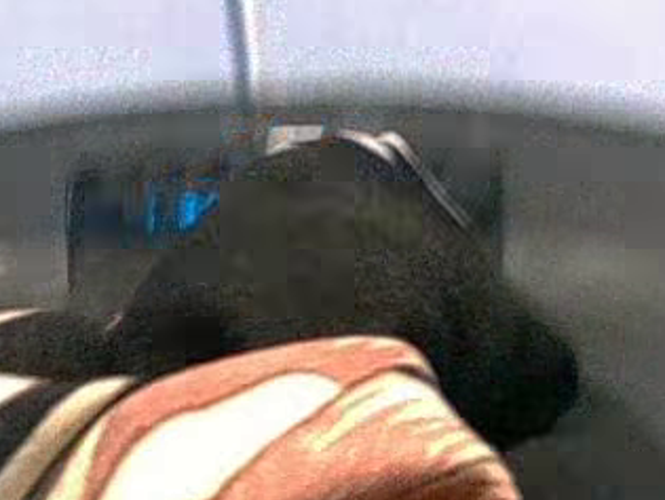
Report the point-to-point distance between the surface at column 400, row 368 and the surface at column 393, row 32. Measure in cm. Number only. 34.6
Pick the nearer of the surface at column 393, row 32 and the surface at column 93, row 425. surface at column 93, row 425
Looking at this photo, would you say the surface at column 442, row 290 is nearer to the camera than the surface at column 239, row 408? no
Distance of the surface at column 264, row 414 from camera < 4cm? no
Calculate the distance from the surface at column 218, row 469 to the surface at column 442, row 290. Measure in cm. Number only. 4.2
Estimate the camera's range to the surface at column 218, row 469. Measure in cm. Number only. 5.5
